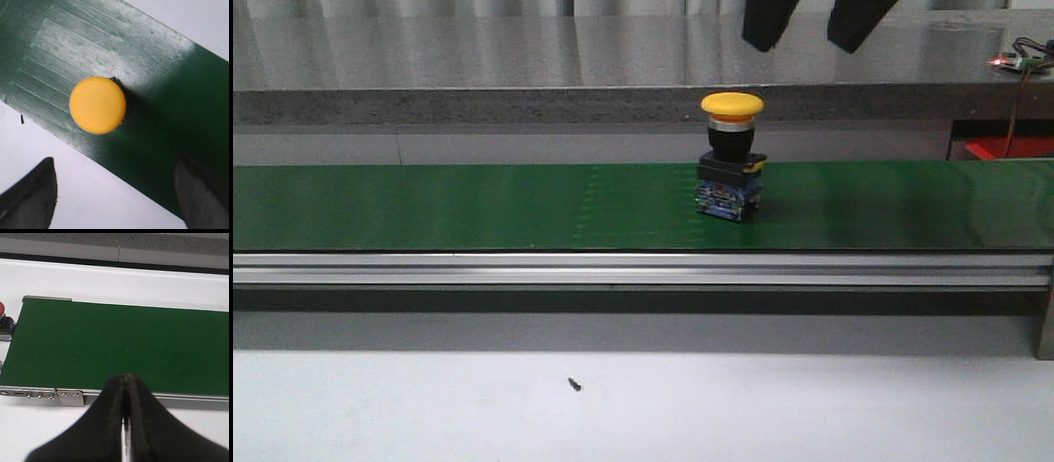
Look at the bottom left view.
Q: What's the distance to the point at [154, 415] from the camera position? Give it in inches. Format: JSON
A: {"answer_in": 2.9}
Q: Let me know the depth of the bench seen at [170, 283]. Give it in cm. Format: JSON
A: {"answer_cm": 51.2}
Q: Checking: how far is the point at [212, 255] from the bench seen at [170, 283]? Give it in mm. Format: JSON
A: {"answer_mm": 103}
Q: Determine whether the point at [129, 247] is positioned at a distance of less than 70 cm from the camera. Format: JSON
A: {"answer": true}
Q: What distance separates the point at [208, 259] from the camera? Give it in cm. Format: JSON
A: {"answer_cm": 50.2}
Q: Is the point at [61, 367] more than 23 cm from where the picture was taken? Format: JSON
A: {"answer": true}
